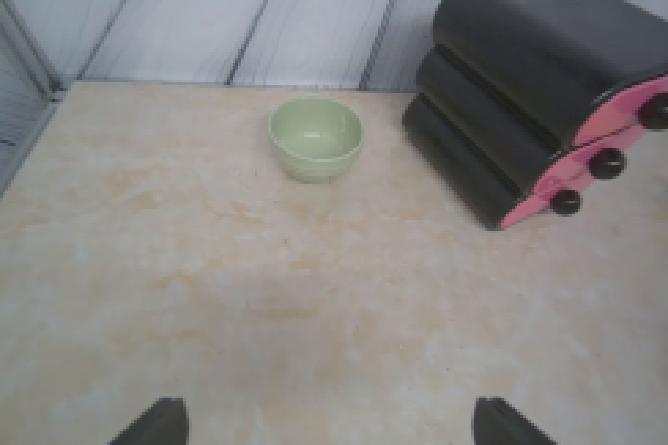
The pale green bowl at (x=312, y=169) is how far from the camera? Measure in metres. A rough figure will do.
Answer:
0.35 metres
